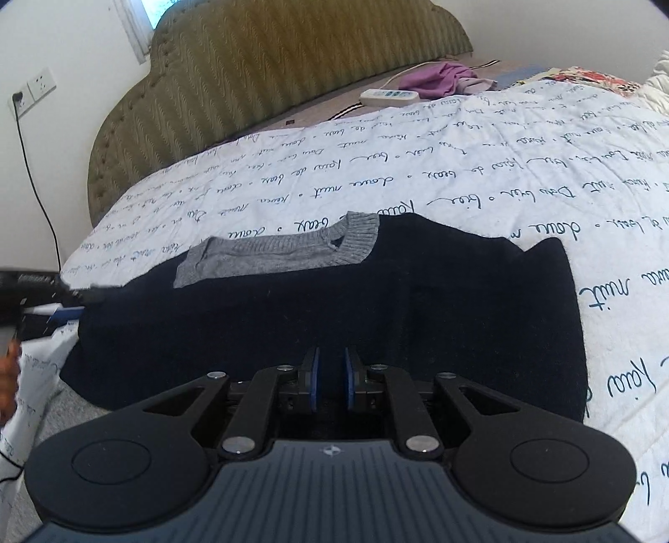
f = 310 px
Order the surface at column 267, row 219 and the surface at column 340, row 90 by distance to the camera: which is closest?
Answer:
The surface at column 267, row 219.
Order the surface at column 529, row 325 and the surface at column 108, row 180 by distance to the camera: which is closest?
Answer:
The surface at column 529, row 325.
Order the surface at column 243, row 73 and the surface at column 432, row 128 by distance to the camera: which is closest?
Answer:
The surface at column 432, row 128.
The surface at column 432, row 128 and the surface at column 529, row 325: distance?
Answer:
0.362 m.
How far off is the surface at column 464, row 60 from whoever took this picture?
Answer:
1.198 m.
distance the surface at column 243, row 73 and the surface at column 108, row 180
Answer:
0.543 m.
Can you estimate how far the surface at column 464, row 60 is from the surface at column 340, row 90?
Answer:
0.756 m.
